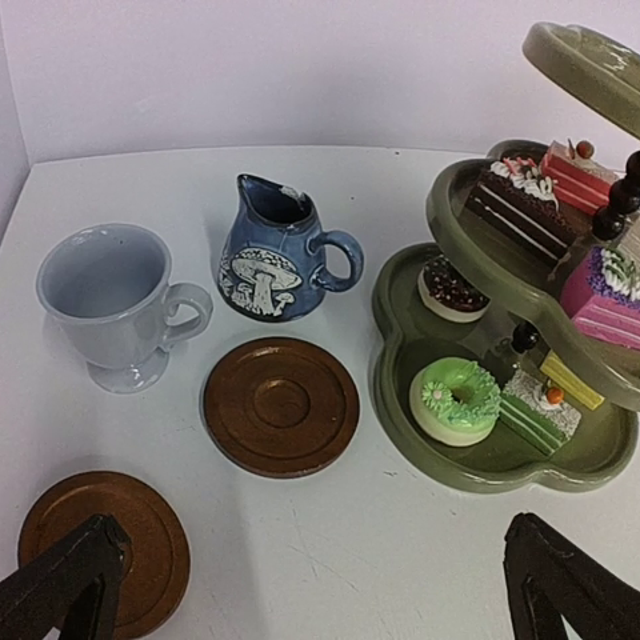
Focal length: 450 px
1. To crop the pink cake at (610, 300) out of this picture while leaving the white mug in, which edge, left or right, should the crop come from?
right
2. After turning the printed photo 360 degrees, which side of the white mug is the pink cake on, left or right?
right
